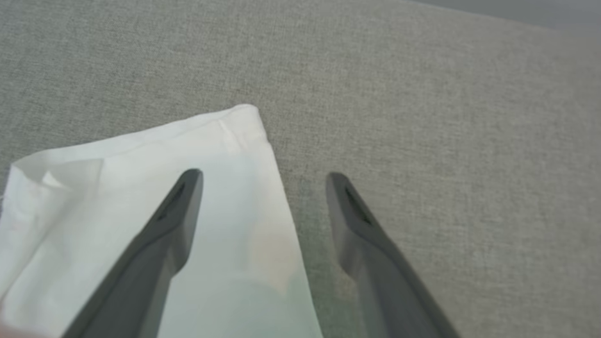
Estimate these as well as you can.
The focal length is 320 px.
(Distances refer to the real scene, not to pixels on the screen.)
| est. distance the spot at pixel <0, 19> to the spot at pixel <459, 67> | 10.4 inches |
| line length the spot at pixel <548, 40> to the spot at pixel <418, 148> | 5.1 inches |
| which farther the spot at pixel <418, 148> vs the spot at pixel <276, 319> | the spot at pixel <418, 148> |
